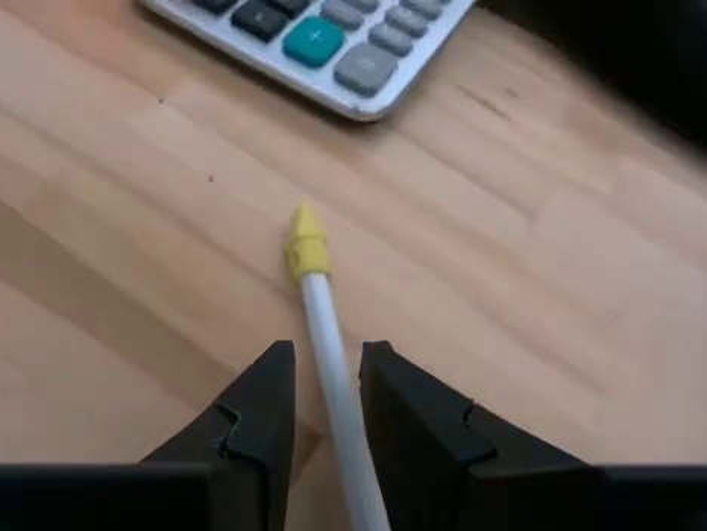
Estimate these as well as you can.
Question: Along the line the hand is pointing, how far ahead of the fingertips does the calculator lie? [millimeters]
Answer: Around 98 millimetres

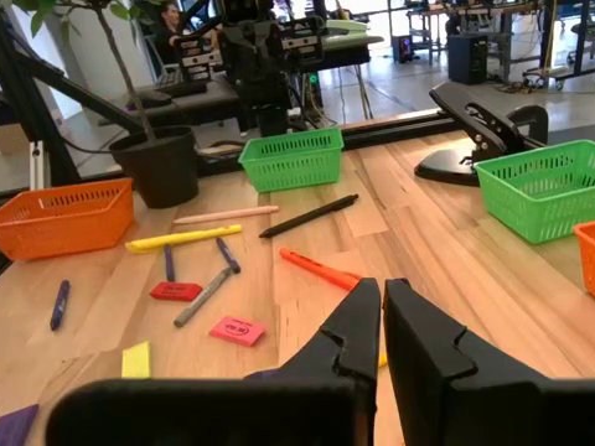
Question: Along the line the hand is pointing, how far ahead of the fingertips does the pink eraser lie? [millimeters]
Answer: Around 189 millimetres

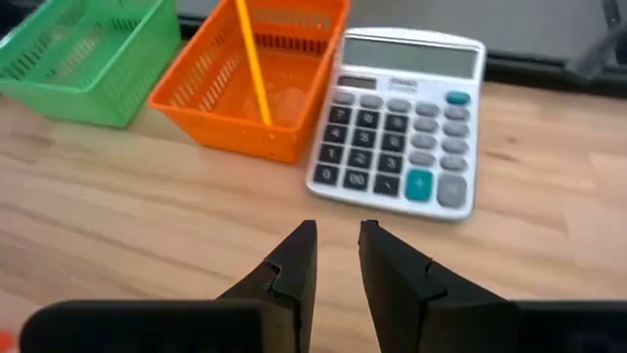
Question: Along the line the hand is pointing, how far ahead of the fingertips does the yellow pencil lie? [millimeters]
Answer: Around 203 millimetres

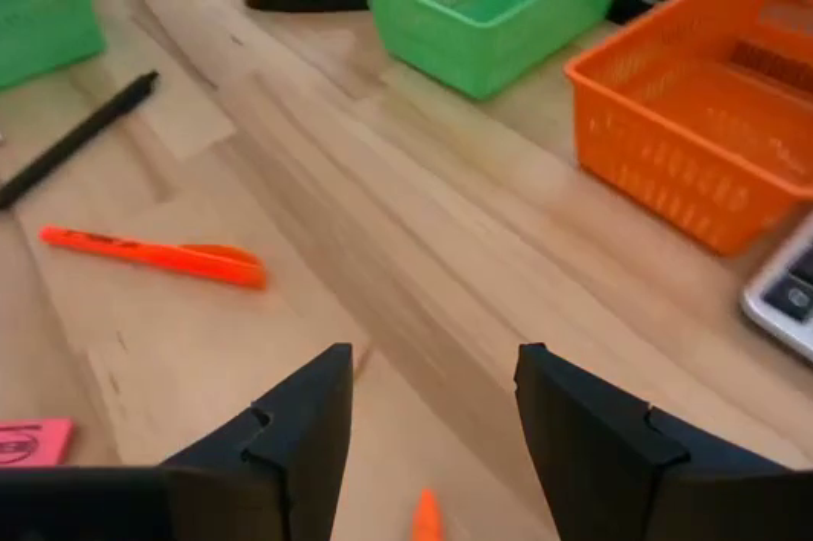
Question: Along the line the hand is pointing, how far ahead of the fingertips does the orange bin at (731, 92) lie? [millimeters]
Answer: Around 207 millimetres

